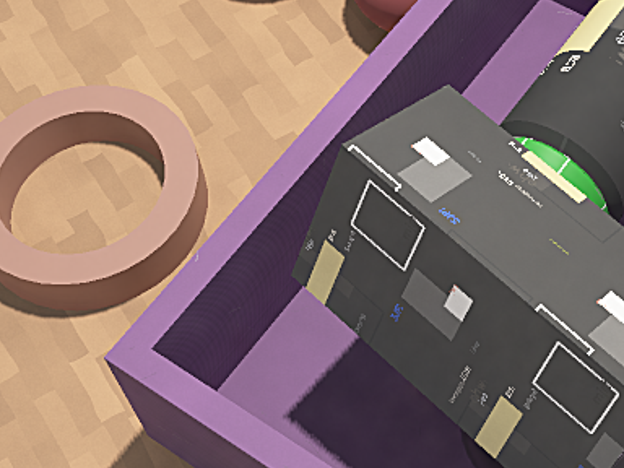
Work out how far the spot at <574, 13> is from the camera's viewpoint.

68.3 centimeters

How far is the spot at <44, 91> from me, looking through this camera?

69.9 centimeters

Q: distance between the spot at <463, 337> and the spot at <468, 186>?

5.2 centimeters

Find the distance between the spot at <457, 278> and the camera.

46.7 centimeters

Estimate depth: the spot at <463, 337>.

47.6 centimeters

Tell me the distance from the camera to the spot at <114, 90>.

66.4 centimeters

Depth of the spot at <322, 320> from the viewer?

61.2 centimeters

